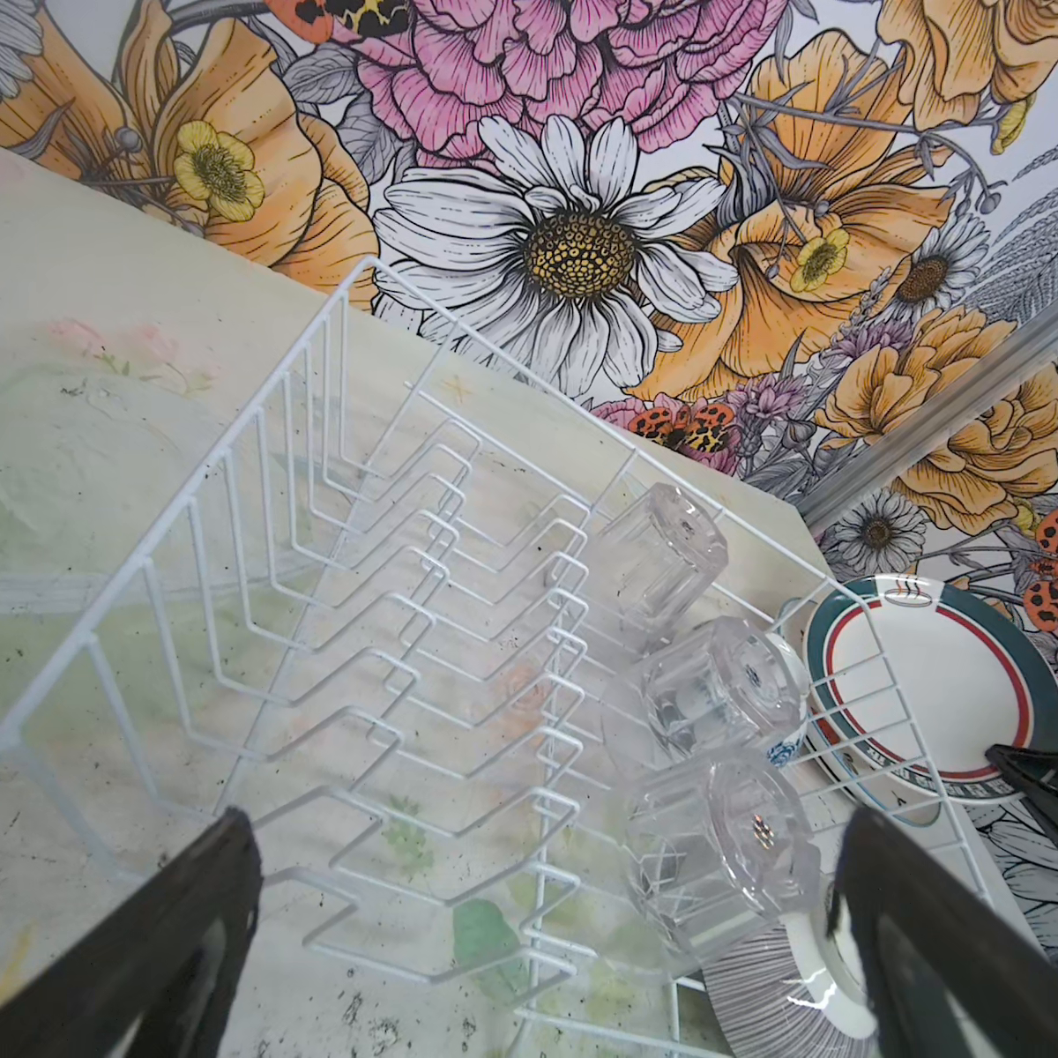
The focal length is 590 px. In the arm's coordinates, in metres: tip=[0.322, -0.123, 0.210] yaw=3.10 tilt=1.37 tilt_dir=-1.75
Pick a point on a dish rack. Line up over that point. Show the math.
Dish rack: pixel (324, 663)
Spot straight below the gripper: below the image
Gap right in the image ≈ -0.005 m
Gap up in the image ≈ 0.147 m
Image right, in the arm's axes = (cos(yaw), sin(yaw)) = (cos(3.10), sin(3.10)) = (-0.999, 0.042)
Image up, in the arm's axes = (-sin(yaw), cos(yaw)) = (-0.042, -0.999)
Move = gap right · image right + gap up · image up = -0.005 · (-0.999, 0.042) + 0.147 · (-0.042, -0.999) = (-0.001, -0.147) m
Goal = tip + move = (0.322, -0.123) + (-0.001, -0.147) = (0.321, -0.270) m
Length of the move = √((-0.001)² + (-0.147)²) = 0.147 m
Lined up before the move (within 0.02 m)? 0.147 ≥ 0.02, so no
